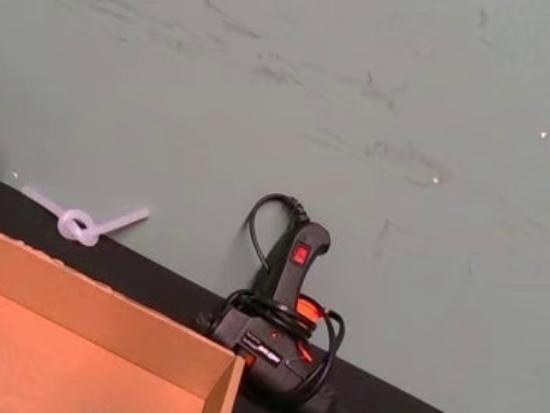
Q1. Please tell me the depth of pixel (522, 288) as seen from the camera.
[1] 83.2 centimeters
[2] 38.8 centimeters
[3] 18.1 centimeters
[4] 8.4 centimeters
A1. 2

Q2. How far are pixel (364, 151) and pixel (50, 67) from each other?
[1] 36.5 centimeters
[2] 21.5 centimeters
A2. 2

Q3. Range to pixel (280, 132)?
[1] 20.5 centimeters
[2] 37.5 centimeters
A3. 2

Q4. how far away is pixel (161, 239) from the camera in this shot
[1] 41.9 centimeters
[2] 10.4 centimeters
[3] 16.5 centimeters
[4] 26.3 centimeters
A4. 1

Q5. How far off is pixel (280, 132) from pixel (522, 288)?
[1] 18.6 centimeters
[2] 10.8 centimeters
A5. 1

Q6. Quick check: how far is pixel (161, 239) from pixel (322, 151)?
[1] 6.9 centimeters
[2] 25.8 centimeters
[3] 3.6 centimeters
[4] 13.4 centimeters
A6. 4

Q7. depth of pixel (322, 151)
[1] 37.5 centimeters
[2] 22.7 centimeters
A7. 1

